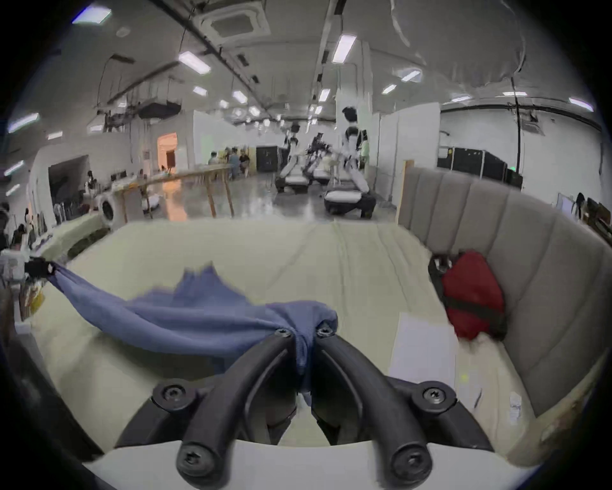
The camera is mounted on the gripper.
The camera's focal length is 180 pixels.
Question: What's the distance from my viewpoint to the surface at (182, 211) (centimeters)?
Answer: about 297.7 cm

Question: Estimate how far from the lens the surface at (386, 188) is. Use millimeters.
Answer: about 3127 mm

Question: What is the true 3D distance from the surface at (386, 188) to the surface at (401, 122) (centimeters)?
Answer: about 127.4 cm

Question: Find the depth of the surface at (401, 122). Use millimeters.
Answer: about 2271 mm

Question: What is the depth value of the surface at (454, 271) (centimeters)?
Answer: about 38.5 cm

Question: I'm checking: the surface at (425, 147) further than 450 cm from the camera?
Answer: no

